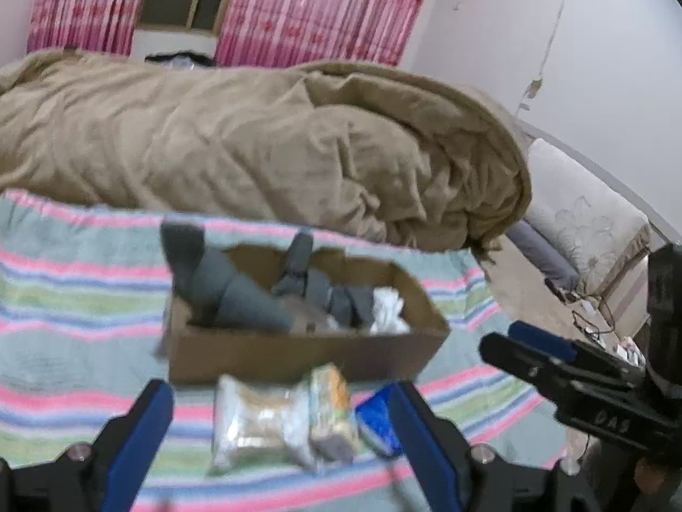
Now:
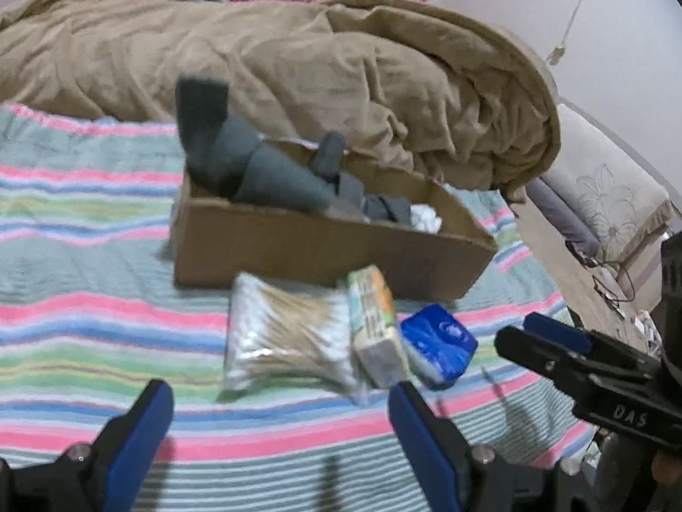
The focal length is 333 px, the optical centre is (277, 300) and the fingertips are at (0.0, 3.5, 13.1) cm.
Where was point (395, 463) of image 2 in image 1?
out of view
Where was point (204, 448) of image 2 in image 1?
out of view
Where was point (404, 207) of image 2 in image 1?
[367, 296]
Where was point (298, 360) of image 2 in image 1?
[267, 447]
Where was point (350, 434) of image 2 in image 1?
[311, 499]
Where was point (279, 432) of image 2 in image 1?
[255, 498]
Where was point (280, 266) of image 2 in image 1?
[254, 369]
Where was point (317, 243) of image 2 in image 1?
[283, 352]
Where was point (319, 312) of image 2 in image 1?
[283, 410]
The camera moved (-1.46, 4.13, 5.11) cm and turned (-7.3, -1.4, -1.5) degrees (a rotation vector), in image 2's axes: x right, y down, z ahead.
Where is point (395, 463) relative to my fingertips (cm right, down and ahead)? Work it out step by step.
In image 1: out of view, so can't triangulate
Depth ≈ 17.1 cm
Right of the camera ≈ 7.0 cm
Down from the camera ≈ 9.6 cm
From the fingertips = (right, down, depth) - fingertips = (7.0, 9.6, 17.1) - (0.0, 3.5, 13.1) = (7.0, 6.1, 4.0) cm
Would closing now pinch that exact spot? no
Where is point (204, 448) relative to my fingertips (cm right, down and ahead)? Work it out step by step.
In image 1: out of view, so can't triangulate
Depth ≈ 15.1 cm
Right of the camera ≈ -3.6 cm
Down from the camera ≈ 7.3 cm
From the fingertips = (right, down, depth) - fingertips = (-3.6, 7.3, 15.1) - (0.0, 3.5, 13.1) = (-3.6, 3.8, 2.0) cm
Would closing now pinch that exact spot? no
